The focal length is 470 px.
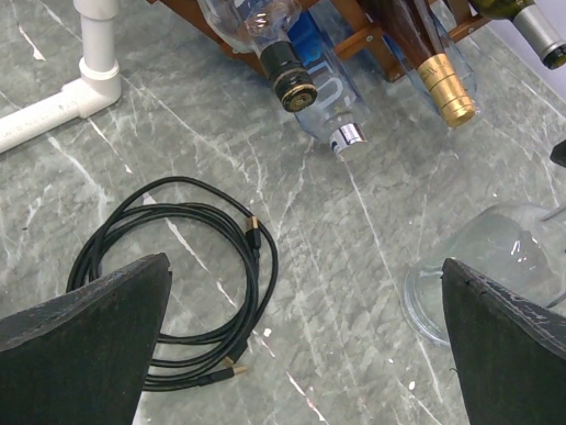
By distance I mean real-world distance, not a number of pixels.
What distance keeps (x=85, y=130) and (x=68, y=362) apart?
41.4 centimetres

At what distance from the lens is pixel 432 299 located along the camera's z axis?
472mm

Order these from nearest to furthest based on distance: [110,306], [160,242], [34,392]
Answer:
[34,392] → [110,306] → [160,242]

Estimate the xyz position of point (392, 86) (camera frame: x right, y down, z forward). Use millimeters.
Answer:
(143, -164, 606)

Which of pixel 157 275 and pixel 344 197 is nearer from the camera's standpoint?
pixel 157 275

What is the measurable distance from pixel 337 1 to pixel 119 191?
27.4 cm

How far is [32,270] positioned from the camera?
1.302 ft

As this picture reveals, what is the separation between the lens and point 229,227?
1.459ft

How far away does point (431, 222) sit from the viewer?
0.52 meters

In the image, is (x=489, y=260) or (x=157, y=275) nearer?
(x=157, y=275)

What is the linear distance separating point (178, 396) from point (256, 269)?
12.3 centimetres

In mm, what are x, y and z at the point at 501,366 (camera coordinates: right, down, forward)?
(46, 32, 96)

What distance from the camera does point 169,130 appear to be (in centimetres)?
49.1

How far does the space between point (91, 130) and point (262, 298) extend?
230mm

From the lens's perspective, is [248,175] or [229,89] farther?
[229,89]

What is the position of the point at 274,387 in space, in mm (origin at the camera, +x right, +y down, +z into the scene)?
(-6, 146, 398)

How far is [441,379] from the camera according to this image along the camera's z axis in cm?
43.6

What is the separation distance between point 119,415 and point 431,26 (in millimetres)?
422

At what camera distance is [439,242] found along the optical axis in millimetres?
509

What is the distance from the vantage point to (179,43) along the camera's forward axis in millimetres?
547

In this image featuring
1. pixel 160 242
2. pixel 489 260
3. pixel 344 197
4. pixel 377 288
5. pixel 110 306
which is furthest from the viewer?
pixel 344 197

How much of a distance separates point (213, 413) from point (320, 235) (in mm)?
192

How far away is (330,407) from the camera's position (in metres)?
0.40
